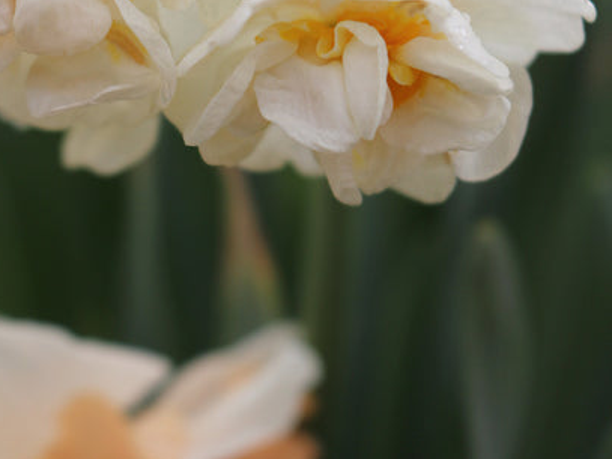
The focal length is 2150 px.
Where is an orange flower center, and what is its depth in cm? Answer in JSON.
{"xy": [340, 36], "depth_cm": 18.0}
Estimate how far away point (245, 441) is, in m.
0.261
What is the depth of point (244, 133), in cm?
18.0
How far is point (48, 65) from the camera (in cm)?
18.0
